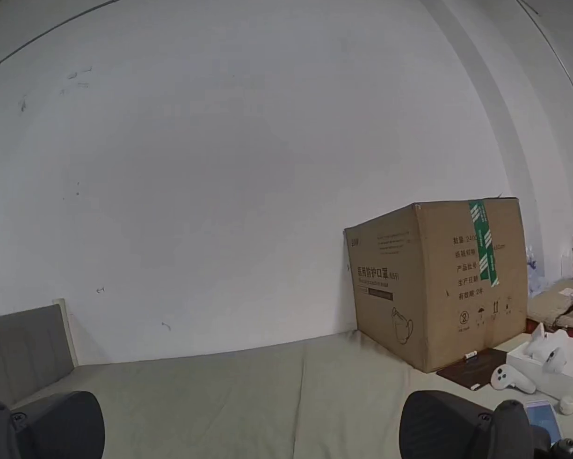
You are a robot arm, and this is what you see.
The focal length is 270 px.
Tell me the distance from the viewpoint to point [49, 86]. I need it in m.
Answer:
about 1.204 metres
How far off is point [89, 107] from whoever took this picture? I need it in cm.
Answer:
about 122.3 centimetres
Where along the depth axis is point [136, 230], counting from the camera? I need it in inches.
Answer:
about 46.0 inches
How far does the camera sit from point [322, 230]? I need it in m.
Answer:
about 1.298 metres
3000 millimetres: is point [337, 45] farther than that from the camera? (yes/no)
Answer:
no
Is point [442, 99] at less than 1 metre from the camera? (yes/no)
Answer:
no
